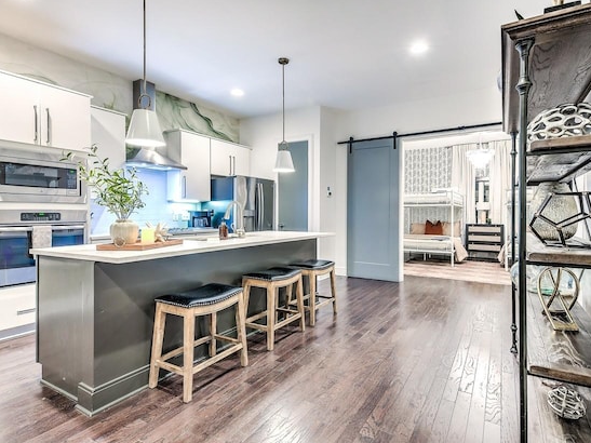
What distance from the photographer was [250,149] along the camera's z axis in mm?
6100

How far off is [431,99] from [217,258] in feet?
13.4

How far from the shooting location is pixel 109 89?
14.1 feet

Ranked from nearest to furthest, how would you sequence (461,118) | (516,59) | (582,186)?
1. (516,59)
2. (582,186)
3. (461,118)

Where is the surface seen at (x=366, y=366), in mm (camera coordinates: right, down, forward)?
(515, 1044, 2444)

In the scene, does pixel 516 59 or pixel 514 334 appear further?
pixel 514 334

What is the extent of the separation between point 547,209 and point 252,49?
3.18 m

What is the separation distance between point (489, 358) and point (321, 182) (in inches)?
142

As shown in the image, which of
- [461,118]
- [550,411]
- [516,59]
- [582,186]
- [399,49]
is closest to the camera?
[516,59]

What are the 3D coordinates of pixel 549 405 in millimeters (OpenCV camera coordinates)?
(1443, 1046, 1886)

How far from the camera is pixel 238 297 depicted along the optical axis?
7.87 feet

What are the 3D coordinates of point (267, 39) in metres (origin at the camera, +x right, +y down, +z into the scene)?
(-0.27, -1.80, 3.42)

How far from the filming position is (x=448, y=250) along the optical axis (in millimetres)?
7068

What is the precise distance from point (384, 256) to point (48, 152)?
14.9ft

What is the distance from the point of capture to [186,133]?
4960 millimetres

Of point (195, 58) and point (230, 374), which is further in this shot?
point (195, 58)

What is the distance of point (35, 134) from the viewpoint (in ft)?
10.6

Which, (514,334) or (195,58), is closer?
(514,334)

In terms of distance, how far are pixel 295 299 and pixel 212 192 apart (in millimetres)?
2498

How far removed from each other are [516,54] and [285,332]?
2717 mm

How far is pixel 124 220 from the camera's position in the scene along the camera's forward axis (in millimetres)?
2229

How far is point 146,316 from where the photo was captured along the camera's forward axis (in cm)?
222

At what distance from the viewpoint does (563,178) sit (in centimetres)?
197
